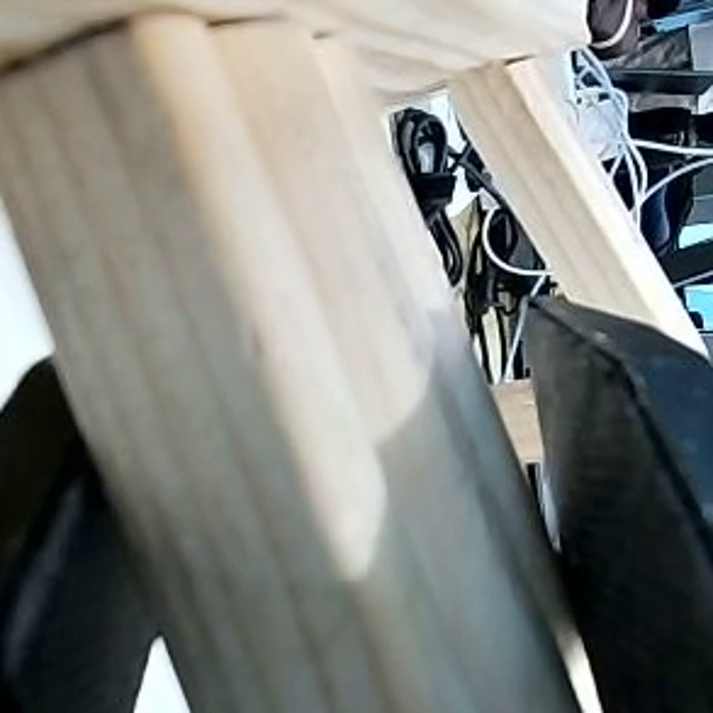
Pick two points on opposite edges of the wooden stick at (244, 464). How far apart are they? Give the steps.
Real span ≈ 3.0 cm
Endpoints: (125, 511), (445, 388)
Span in pixels = √((445 − 125)² + (511 − 388)²) = 343 px
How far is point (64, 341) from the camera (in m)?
0.062
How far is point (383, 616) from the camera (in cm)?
5.9
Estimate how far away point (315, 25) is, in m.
0.077
